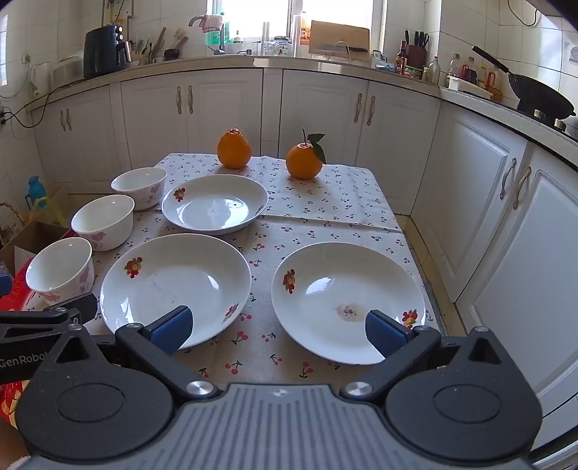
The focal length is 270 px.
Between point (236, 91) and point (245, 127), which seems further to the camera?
point (245, 127)

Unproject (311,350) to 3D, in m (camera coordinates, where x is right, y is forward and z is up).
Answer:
(0.030, 0.243, -0.098)

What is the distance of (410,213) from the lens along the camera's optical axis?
137.3 centimetres

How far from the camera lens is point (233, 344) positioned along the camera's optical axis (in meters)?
0.263

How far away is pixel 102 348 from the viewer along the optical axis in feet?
0.233

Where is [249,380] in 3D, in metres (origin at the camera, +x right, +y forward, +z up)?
(-0.030, 0.233, -0.126)

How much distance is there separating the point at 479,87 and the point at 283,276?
62.07 inches

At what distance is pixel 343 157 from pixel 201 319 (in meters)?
1.153

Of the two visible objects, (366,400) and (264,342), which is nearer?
(366,400)

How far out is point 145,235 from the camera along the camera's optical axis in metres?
0.399

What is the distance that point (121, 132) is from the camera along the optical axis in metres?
1.184

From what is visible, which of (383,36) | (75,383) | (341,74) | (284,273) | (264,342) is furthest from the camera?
(383,36)

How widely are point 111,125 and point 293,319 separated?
1.489 m

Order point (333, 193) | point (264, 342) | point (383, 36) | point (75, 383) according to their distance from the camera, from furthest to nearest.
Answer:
point (383, 36), point (333, 193), point (264, 342), point (75, 383)

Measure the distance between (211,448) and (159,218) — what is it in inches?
18.00

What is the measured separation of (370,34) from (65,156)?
208.1 centimetres

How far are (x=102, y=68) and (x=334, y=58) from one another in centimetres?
130.4

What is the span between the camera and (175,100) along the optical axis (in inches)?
42.82

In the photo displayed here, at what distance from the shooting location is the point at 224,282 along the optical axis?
0.325 m

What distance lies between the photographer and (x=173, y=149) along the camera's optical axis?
4.115 ft

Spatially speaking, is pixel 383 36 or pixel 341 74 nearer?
pixel 341 74

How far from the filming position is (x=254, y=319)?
291 millimetres

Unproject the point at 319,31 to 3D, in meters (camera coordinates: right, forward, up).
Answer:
(0.228, 1.178, 1.262)
